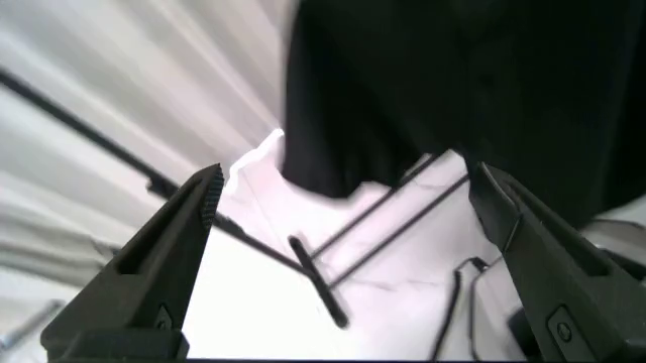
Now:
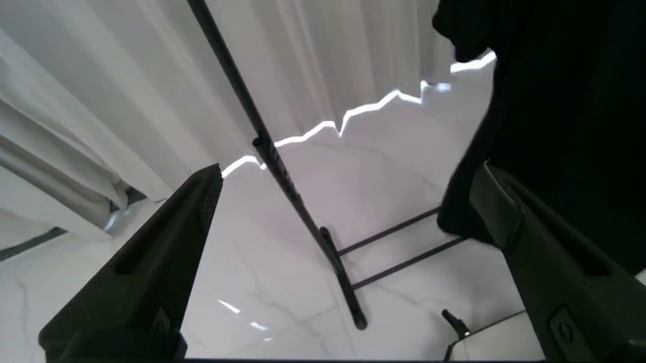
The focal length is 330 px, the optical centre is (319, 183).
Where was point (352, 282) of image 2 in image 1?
[328, 284]
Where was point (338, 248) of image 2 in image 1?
[310, 253]
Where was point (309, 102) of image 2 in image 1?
[252, 118]
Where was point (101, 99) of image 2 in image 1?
[45, 175]
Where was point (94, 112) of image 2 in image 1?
[43, 189]
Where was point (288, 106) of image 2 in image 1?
[232, 128]
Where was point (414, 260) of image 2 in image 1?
[382, 246]
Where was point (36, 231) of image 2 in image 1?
[36, 311]
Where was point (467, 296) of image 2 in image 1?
[439, 269]
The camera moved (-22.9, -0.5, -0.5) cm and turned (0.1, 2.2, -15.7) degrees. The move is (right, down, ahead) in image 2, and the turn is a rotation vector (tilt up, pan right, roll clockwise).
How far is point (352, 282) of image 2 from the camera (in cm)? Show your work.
Same point in image 1: (328, 284)
Lens distortion: small
Without the rotation = (328, 284) rotated by (-0.1, -2.2, 15.7) degrees = (288, 282)
Disparity in x = 288 - 352 = -64 px
Pixels from centre = 288 - 319 = -31 px
Depth = (focal length * move right - pixels from centre * move ahead) / disparity = (330 * (-22.9) - (-31) * (-0.5)) / (-64) = (-7557 - 15.5) / (-64) = -7572.5 / (-64) = 118.3 cm
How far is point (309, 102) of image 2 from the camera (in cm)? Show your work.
Same point in image 1: (252, 118)
Lens distortion: small
Without the rotation = (252, 118) rotated by (-0.1, -2.2, 15.7) degrees = (259, 101)
Disparity in x = 259 - 309 = -50 px
Pixels from centre = 259 - 319 = -60 px
Depth = (focal length * move right - pixels from centre * move ahead) / disparity = (330 * (-22.9) - (-60) * (-0.5)) / (-50) = (-7557 - 30) / (-50) = -7587 / (-50) = 151.7 cm
